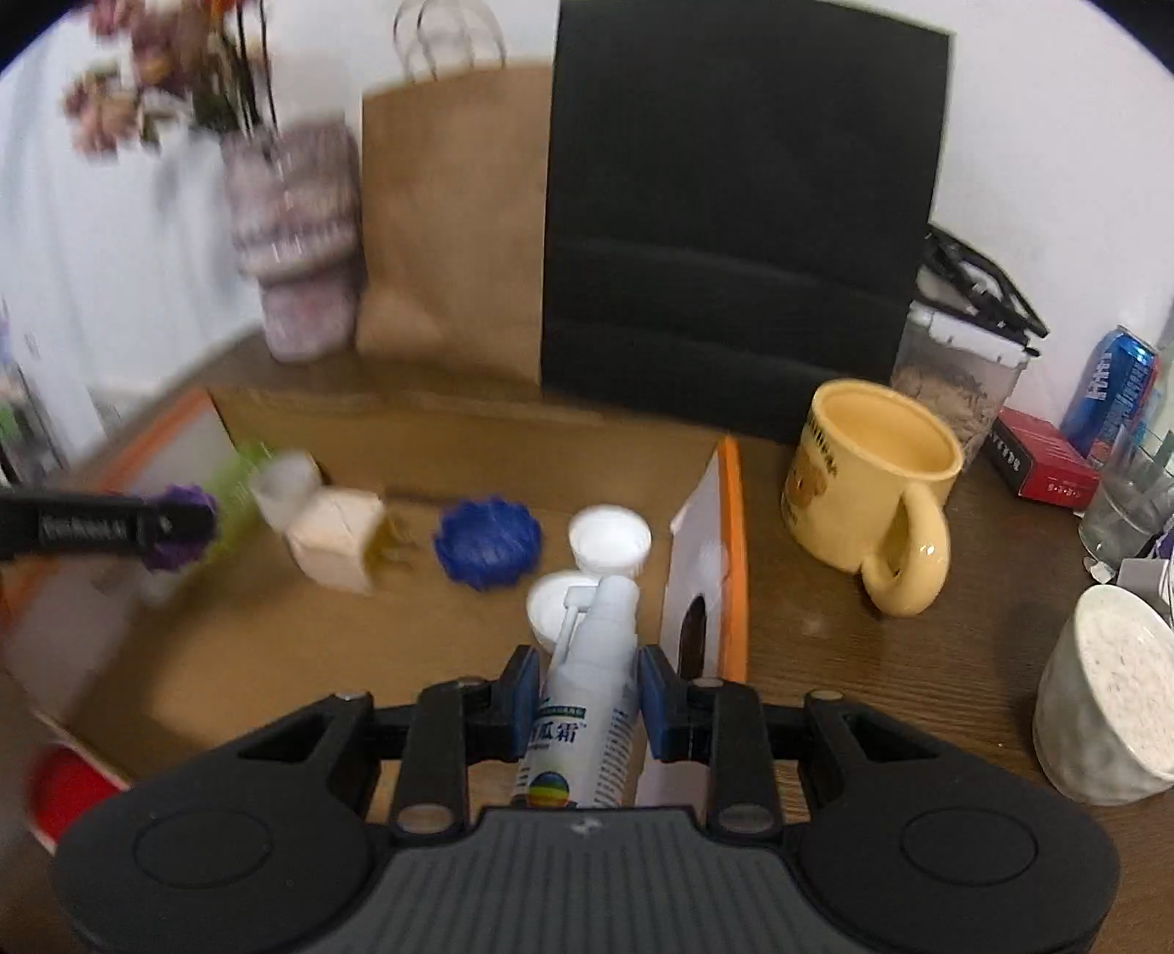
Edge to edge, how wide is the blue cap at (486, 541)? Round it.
Something like 0.05 m.
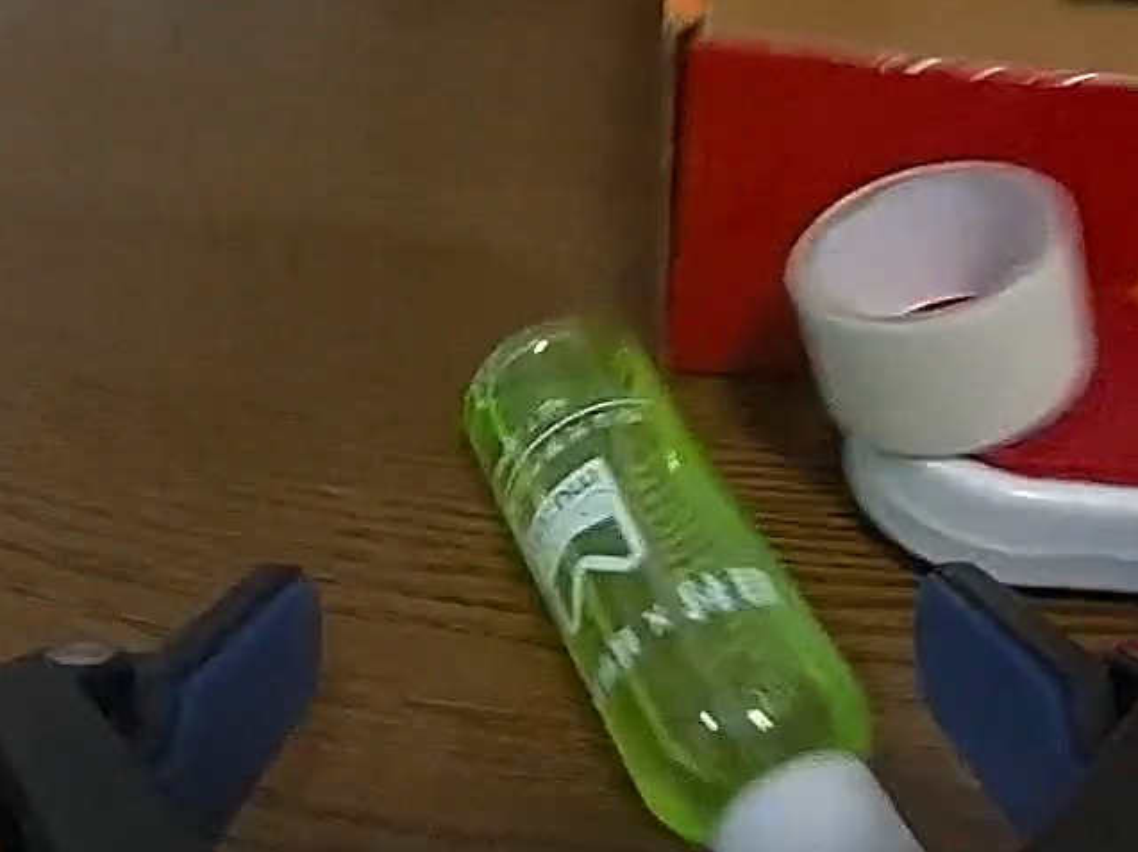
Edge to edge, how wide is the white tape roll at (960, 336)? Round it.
Something like 0.04 m.
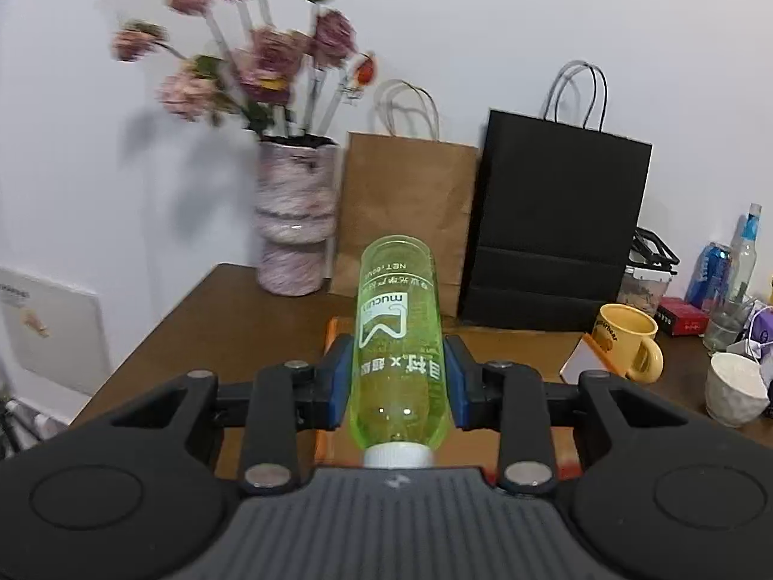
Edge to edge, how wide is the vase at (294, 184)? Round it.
Something like 0.12 m.
